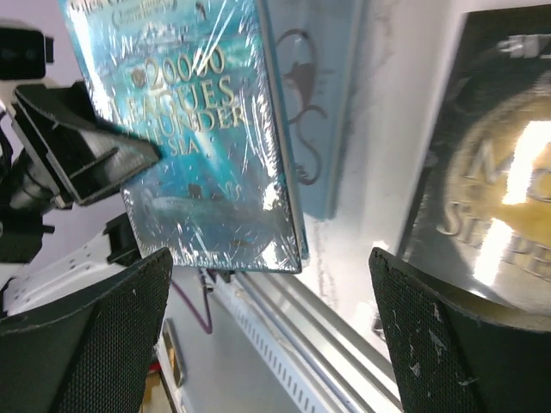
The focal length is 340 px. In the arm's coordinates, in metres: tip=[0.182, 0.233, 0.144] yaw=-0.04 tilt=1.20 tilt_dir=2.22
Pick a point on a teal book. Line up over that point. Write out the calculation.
Teal book: at (182, 72)
Where the gripper would land: (426, 233)
Offset right in the picture ~ -0.089 m
Offset up in the picture ~ 0.103 m
Picture right, in the arm's axes = (cos(yaw), sin(yaw)) = (cos(-0.04), sin(-0.04)) = (0.999, -0.040)
Picture up, in the arm's axes = (-sin(yaw), cos(yaw)) = (0.040, 0.999)
Move = offset right * picture right + offset up * picture up = -0.089 * (0.999, -0.040) + 0.103 * (0.040, 0.999) = (-0.085, 0.106) m
New position = tip + move = (0.182, 0.233) + (-0.085, 0.106) = (0.097, 0.339) m
Distance to move = sqrt((-0.085)**2 + 0.106**2) = 0.136 m
Already lined up (within 0.02 m)? 0.136 >= 0.02, so no
